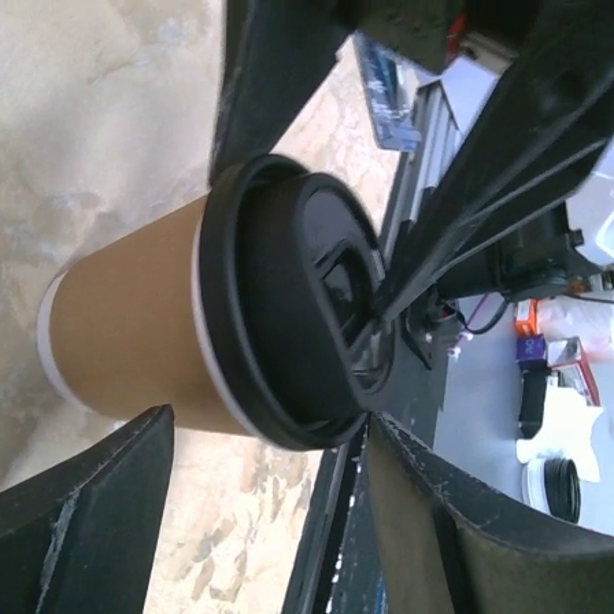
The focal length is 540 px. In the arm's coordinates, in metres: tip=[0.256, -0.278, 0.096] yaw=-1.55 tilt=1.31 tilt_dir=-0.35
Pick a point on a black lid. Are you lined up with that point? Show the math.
Black lid: pixel (291, 270)
Going straight down, the gripper lands at: (268, 421)
Gap right in the image: about -0.020 m, after correcting for the viewing angle (in raw pixels, the point is right of the landing spot)
Gap up in the image: about 0.032 m
Image right, in the arm's axes = (cos(yaw), sin(yaw)) = (cos(-1.55), sin(-1.55)) = (0.021, -1.000)
Image up, in the arm's axes = (-sin(yaw), cos(yaw)) = (1.000, 0.021)
Move = gap right * image right + gap up * image up = -0.020 * (0.021, -1.000) + 0.032 * (1.000, 0.021) = (0.032, 0.021) m
Goal = tip + move = (0.256, -0.278) + (0.032, 0.021) = (0.288, -0.257) m
Distance to move = sqrt(0.032^2 + 0.021^2) = 0.038 m
Lined up (within 0.02 m)? 0.038 >= 0.02, so no
